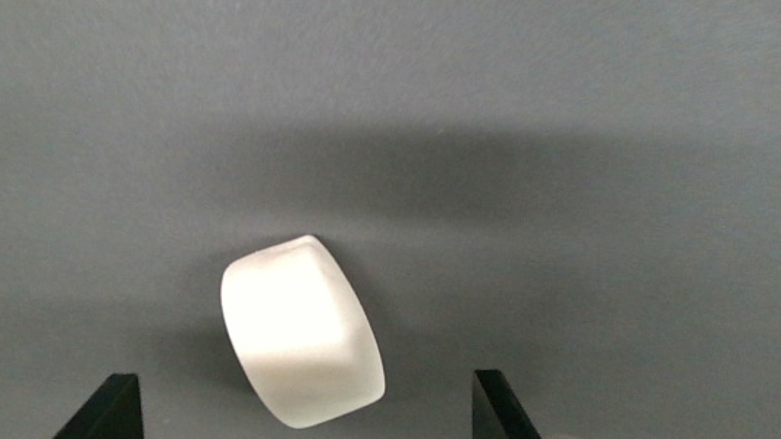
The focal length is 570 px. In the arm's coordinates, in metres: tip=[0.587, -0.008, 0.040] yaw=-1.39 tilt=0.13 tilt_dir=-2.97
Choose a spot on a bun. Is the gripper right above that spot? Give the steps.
Bun: at (300, 334)
Where the gripper would land: (311, 393)
Gap right in the picture ~ -0.003 m
Gap up in the picture ~ 0.019 m
Picture right, in the arm's axes = (cos(yaw), sin(yaw)) = (cos(-1.39), sin(-1.39)) = (0.180, -0.984)
Picture up, in the arm's axes = (-sin(yaw), cos(yaw)) = (0.984, 0.180)
Move = gap right * picture right + gap up * picture up = -0.003 * (0.180, -0.984) + 0.019 * (0.984, 0.180) = (0.018, 0.006) m
New position = tip + move = (0.587, -0.008) + (0.018, 0.006) = (0.605, -0.002) m
Length of the move = sqrt(0.018**2 + 0.006**2) = 0.019 m
Lined up (within 0.02 m)? 0.019 < 0.02, so yes
